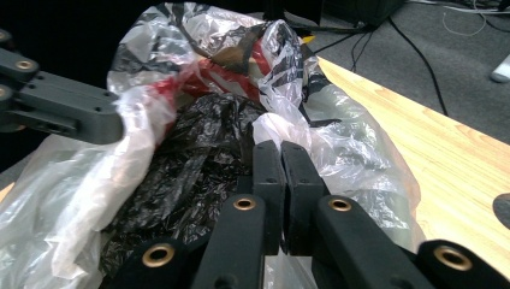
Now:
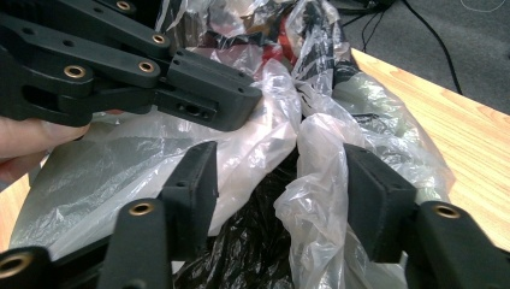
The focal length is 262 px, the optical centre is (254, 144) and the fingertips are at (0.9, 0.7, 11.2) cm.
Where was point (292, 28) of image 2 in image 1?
[267, 48]
